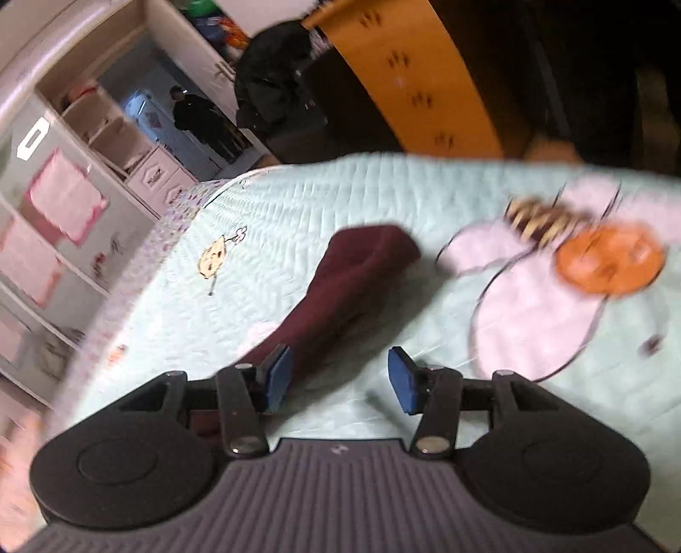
What distance is the point at 101,95 from the camera at in inches? Just the number. -> 70.4
What is the distance between the camera and the point at 245,181 in inches? Just the number. -> 24.7
distance from camera to the point at 336,173 in inches? Just the number. -> 14.6
Depth of the point at 241,68 from the viewer in inches? Just the number. -> 52.5
How far does the camera sit from the point at 442,101 in inches? Just the number. -> 30.8
Is the point at 549,129 in excess of 50 inches from the lens? Reply YES or NO. -> NO
Tell me how far it is between the point at 241,68 and the point at 336,173. Report lengths in inches. Just the number. -> 57.3
Depth to the point at 155,468, please. Report lengths in inches. Just the number. -> 1.7
